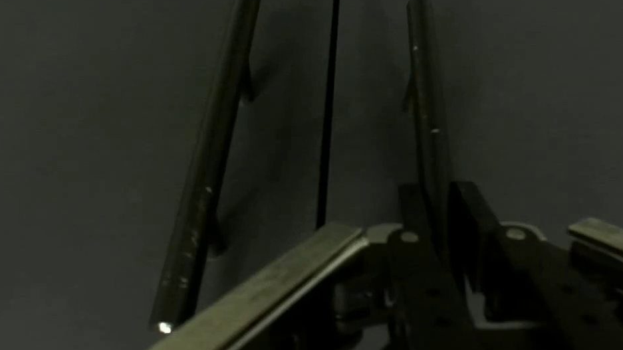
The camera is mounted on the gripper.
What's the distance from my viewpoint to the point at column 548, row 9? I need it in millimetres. 272 mm
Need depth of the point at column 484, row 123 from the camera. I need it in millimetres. 228 mm
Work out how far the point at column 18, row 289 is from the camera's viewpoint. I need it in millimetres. 185 mm
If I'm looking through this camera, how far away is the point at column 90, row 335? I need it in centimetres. 17.7 cm
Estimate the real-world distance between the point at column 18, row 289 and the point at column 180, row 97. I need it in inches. 3.9 in
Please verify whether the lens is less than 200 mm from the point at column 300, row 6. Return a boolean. False
